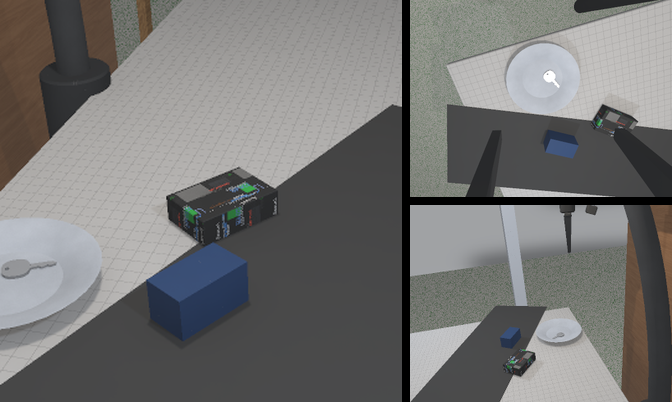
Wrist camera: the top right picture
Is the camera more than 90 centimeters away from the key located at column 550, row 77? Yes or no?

no

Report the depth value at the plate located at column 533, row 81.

39.9 centimeters

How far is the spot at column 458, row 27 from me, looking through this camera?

117.7 centimeters

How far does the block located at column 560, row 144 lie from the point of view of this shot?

42.9 centimeters

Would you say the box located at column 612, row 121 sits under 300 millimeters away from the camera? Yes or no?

no

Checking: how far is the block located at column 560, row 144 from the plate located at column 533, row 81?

15.9 centimeters

